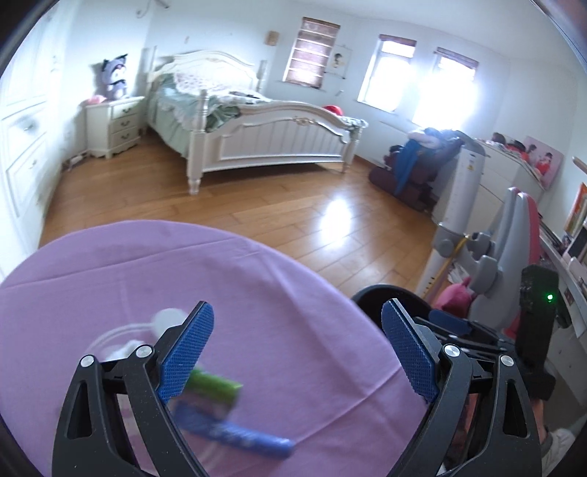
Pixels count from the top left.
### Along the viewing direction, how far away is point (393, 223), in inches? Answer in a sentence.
In this image, the depth of point (393, 223) is roughly 72.1 in.

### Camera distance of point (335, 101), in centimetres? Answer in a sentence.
From the viewpoint of this photo, point (335, 101) is 323.2 cm away.

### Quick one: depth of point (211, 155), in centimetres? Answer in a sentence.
Point (211, 155) is at a depth of 134.7 cm.

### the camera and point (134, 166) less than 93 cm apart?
No.

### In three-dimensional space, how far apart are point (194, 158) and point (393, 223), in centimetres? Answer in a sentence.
In the real scene, point (194, 158) and point (393, 223) are separated by 163.9 cm, point to point.

